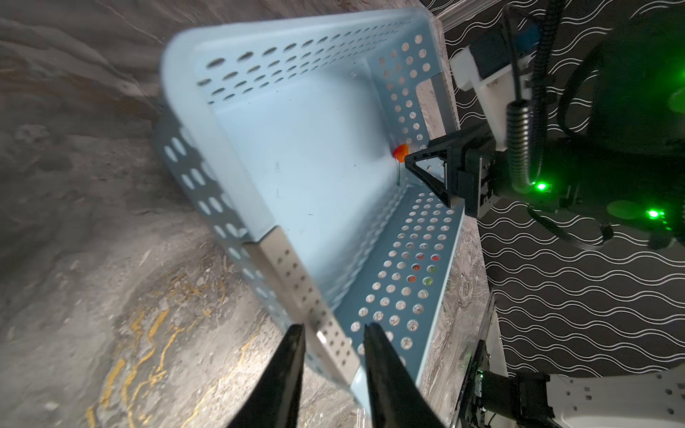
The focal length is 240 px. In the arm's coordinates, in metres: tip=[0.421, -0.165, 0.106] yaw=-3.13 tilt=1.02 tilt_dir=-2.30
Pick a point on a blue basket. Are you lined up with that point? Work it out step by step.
Blue basket: pixel (291, 97)
Going straight down, the gripper lands at: (232, 308)
Offset right in the image ≈ 0.031 m
Offset up in the image ≈ 0.157 m
Image right, in the arm's axes = (cos(yaw), sin(yaw)) = (cos(-3.13), sin(-3.13)) = (-1.000, -0.012)
Image up, in the arm's axes = (-sin(yaw), cos(yaw)) = (0.012, -1.000)
Move = offset right × image right + offset up × image up = 0.031 × (-1.000, -0.012) + 0.157 × (0.012, -1.000) = (-0.029, -0.157) m
New position = tip + move = (0.421, -0.165) + (-0.029, -0.157) = (0.392, -0.322) m
Distance to move = √((-0.029)² + (-0.157)²) = 0.160 m
Lined up (within 0.02 m)? 0.160 ≥ 0.02, so no
